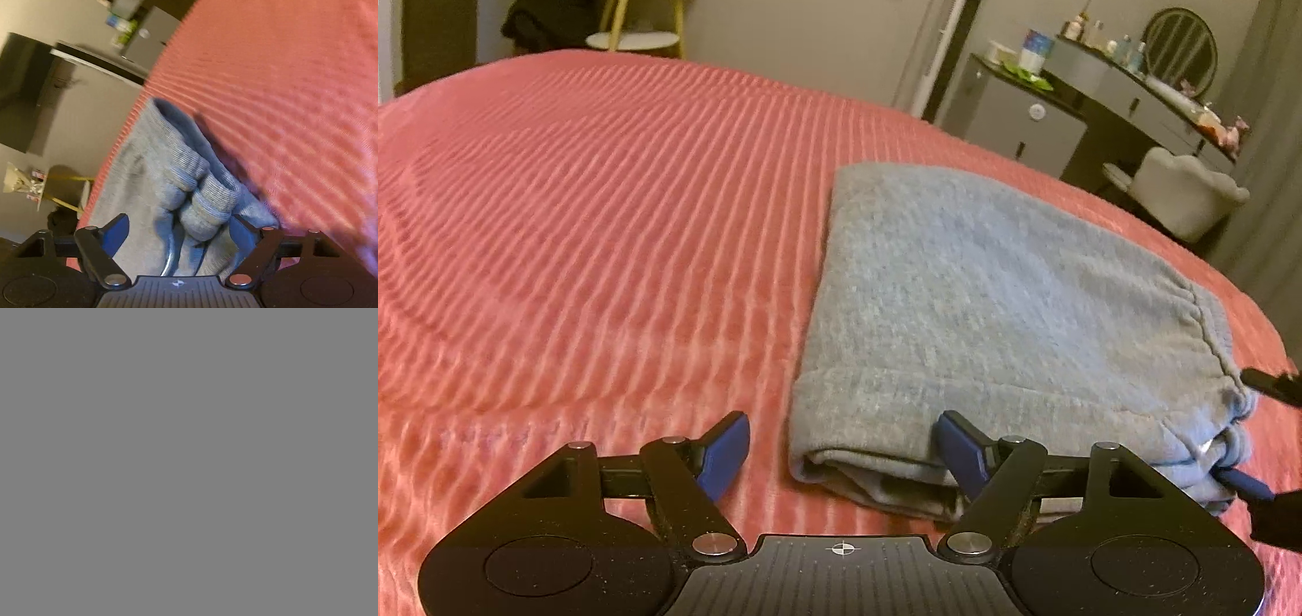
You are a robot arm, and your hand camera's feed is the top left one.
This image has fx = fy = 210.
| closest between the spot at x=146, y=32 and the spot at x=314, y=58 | the spot at x=314, y=58 |
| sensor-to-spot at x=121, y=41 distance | 1.38 meters |
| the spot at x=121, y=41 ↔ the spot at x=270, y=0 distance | 1.44 meters |
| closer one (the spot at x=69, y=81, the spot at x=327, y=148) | the spot at x=327, y=148 |
